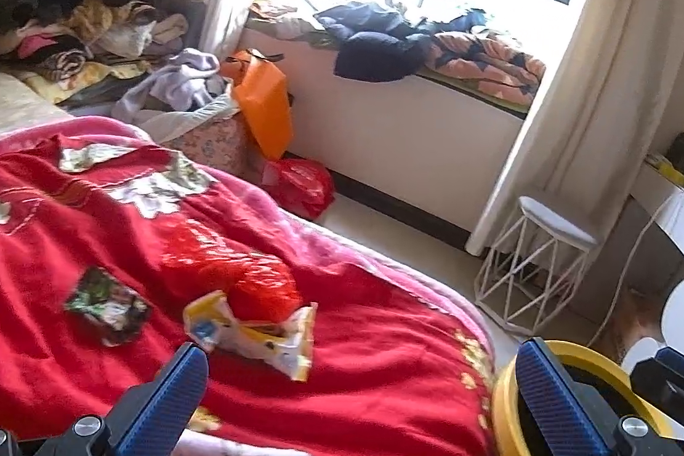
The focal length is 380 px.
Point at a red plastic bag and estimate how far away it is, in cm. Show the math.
Location: (300, 184)
Opposite edges: (263, 171), (333, 199)
Apparent span = sqrt((333 - 263)**2 + (199 - 171)**2) = 75 px
Real span ~ 33.4 cm
Depth = focal length * real span / apparent span = 380 * 33.4 / 75 = 169.2 cm
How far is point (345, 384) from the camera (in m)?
0.306
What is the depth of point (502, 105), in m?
1.378
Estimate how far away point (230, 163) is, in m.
1.494
